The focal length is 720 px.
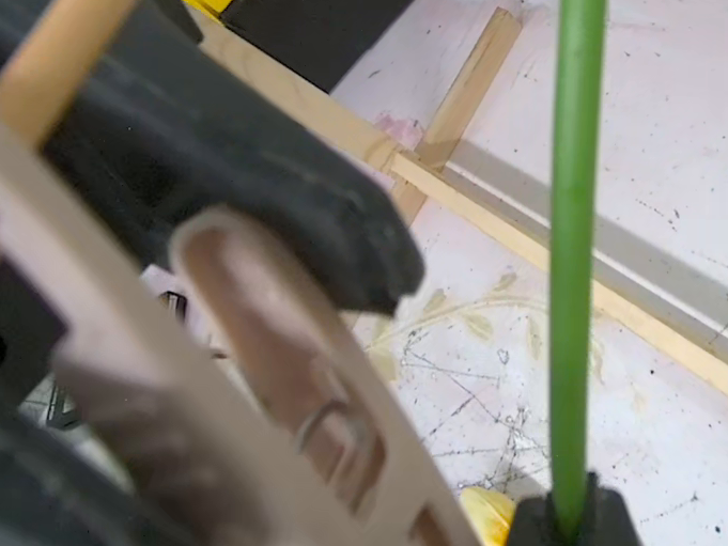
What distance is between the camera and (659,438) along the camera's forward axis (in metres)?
0.375

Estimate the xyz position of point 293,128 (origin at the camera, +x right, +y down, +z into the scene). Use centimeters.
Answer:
(-0.7, -1.5, 8.2)

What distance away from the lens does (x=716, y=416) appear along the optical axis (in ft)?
1.167

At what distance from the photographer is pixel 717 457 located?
352 mm

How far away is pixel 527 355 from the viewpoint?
0.447 metres

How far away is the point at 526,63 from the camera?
0.518 m

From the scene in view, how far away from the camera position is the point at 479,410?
461mm

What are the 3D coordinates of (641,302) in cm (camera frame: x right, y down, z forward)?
(16.0, 1.8, 40.1)

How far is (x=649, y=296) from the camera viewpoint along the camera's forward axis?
0.399 metres

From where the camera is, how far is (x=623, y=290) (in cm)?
41.1

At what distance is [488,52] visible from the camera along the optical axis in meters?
0.525

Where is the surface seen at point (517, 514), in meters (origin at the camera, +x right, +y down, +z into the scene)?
(0.020, 0.027, 0.092)
